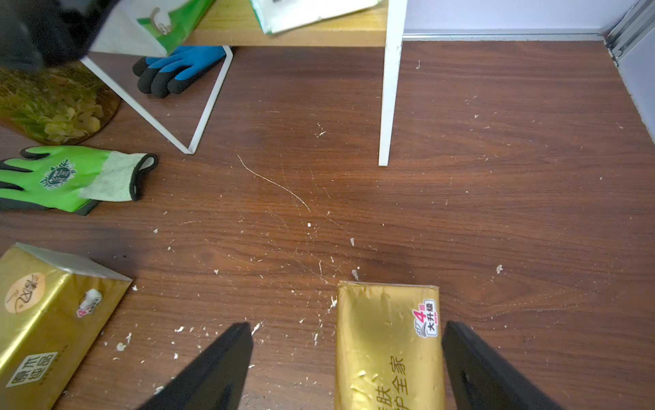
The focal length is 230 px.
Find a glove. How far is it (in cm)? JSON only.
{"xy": [64, 178], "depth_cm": 32.0}
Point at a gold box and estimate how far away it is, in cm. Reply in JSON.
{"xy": [390, 353], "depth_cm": 16.8}
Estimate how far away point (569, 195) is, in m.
0.287
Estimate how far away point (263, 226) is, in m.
0.302
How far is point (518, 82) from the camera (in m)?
0.363
